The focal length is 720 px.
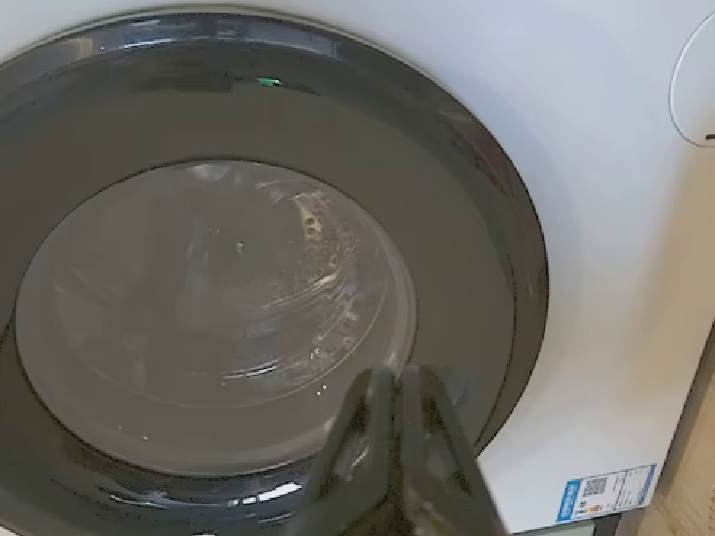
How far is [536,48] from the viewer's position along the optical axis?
19.28 inches

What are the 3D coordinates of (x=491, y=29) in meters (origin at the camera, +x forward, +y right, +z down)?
(0.477, 0.089, -0.160)

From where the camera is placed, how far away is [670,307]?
0.641 m

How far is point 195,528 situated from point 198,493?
3.0cm

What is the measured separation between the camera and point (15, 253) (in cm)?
47.7

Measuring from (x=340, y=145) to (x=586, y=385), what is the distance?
361mm

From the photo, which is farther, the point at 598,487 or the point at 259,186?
the point at 598,487

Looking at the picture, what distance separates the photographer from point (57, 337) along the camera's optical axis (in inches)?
21.20

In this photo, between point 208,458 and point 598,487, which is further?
point 598,487

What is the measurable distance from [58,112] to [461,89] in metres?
0.256

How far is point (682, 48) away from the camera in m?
0.513

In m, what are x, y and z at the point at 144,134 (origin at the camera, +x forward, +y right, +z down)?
(0.438, -0.129, -0.081)

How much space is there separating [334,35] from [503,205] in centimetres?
16.9

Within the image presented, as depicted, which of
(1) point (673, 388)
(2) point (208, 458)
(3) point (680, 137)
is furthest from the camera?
(1) point (673, 388)

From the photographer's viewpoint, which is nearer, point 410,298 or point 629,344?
point 410,298

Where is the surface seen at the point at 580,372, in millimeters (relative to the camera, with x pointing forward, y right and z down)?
(659, 206, 98)

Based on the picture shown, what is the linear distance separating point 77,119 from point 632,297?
0.466 meters

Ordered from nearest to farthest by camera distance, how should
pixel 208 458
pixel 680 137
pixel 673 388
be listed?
pixel 680 137, pixel 208 458, pixel 673 388

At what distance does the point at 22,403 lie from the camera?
1.772ft

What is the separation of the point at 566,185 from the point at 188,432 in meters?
0.373

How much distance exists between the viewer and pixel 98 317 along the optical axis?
1.779ft

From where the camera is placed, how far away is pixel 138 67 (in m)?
0.409

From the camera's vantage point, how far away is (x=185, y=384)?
596 millimetres
